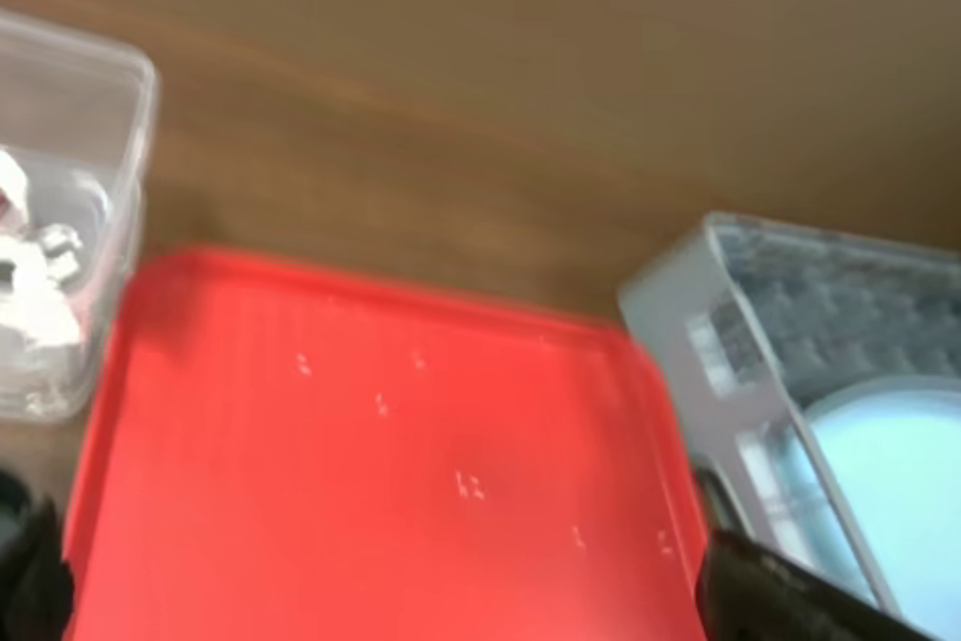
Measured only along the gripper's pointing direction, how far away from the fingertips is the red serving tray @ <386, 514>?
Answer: 23.7 cm
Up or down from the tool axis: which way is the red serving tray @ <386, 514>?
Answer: down
